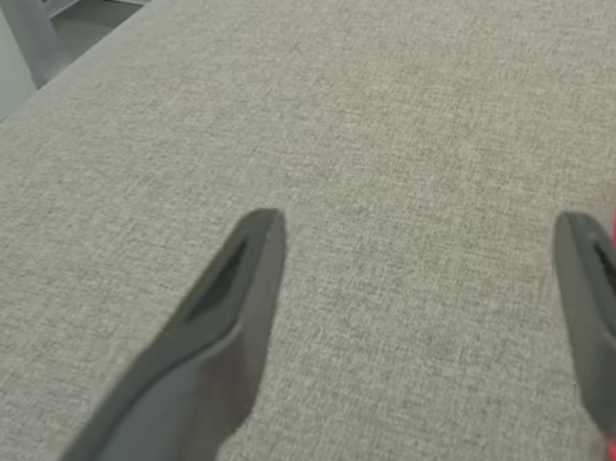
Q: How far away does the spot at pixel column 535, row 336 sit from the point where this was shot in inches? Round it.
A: about 7 inches
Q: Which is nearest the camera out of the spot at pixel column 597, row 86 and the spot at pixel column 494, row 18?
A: the spot at pixel column 597, row 86
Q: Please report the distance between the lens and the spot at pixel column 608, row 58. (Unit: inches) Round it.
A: about 10 inches
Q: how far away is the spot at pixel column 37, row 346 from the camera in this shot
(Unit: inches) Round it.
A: about 8 inches
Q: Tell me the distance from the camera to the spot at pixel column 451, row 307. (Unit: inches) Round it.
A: about 7 inches
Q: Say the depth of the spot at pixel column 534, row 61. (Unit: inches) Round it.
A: about 10 inches
